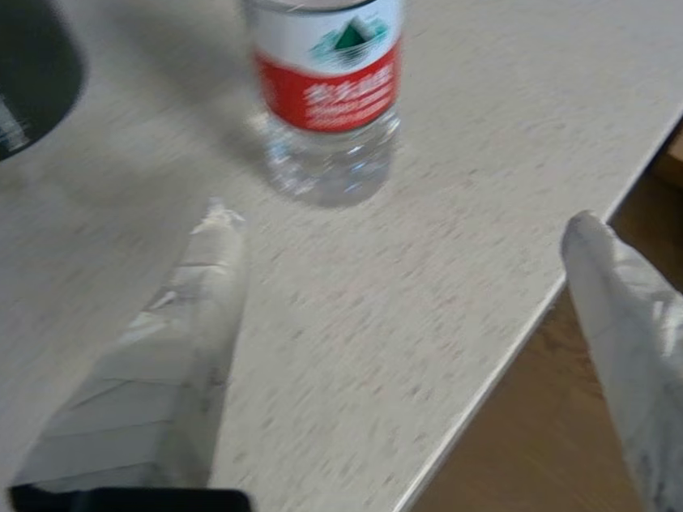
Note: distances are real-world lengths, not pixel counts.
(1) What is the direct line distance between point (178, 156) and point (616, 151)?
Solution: 9.5 inches
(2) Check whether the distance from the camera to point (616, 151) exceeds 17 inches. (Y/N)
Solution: N
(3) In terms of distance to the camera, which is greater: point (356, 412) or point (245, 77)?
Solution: Point (245, 77)
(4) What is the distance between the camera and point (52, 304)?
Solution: 9.2 inches
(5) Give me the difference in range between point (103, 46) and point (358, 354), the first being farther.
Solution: 4.3 inches
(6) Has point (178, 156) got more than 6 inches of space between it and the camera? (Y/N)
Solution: Y
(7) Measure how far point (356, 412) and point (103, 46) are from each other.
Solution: 10.8 inches
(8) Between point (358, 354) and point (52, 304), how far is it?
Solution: 5.4 inches
